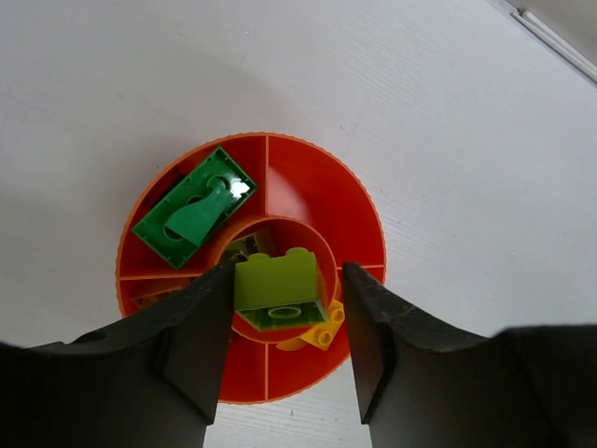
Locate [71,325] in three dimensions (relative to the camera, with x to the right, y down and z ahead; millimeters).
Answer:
(-160, 67, 252)

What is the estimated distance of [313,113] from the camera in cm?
29.8

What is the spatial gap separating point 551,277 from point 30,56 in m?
0.508

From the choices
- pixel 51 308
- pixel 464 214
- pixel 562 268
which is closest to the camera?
pixel 51 308

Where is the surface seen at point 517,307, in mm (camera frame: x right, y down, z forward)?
(230, 83, 384)

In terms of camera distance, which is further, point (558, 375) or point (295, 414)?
point (295, 414)

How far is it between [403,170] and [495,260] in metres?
0.143

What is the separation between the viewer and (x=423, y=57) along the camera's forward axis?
32.7 centimetres

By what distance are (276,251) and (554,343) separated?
196 mm

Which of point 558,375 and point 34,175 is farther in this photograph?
point 34,175

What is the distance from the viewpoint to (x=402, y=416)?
67 mm

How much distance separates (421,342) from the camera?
2.61 inches

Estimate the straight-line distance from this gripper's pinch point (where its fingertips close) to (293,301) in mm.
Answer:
18

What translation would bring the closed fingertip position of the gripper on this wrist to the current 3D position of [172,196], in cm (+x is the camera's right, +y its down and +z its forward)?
(-6.1, -3.3, 4.0)

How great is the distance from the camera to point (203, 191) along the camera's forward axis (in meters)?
0.197

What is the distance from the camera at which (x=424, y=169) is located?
1.102 feet

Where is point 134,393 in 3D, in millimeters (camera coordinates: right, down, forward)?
(-29, 29, 63)

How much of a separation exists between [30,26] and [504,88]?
397 millimetres

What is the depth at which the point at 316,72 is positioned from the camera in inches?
11.67

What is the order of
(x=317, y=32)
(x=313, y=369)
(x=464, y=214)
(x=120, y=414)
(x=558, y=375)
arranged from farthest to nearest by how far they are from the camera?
1. (x=464, y=214)
2. (x=317, y=32)
3. (x=313, y=369)
4. (x=120, y=414)
5. (x=558, y=375)

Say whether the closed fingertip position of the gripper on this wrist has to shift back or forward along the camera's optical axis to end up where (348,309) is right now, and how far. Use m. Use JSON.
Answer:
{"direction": "back", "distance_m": 0.018}

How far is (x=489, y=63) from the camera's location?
13.83 inches

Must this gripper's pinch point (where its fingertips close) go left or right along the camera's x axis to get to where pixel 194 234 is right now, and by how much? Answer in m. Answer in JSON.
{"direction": "left", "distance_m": 0.049}

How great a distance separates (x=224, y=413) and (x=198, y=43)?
286mm

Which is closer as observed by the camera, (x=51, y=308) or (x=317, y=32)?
(x=51, y=308)

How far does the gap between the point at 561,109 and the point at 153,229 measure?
425 millimetres

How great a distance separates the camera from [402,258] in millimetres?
335
